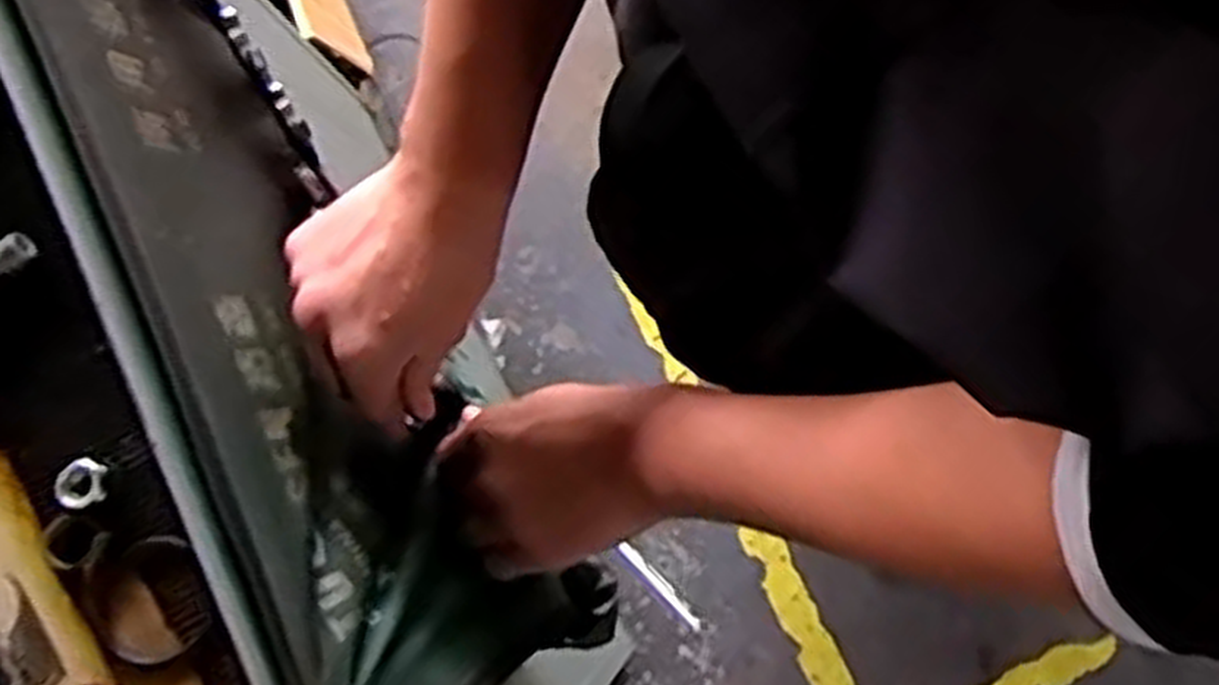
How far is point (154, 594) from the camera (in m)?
0.401
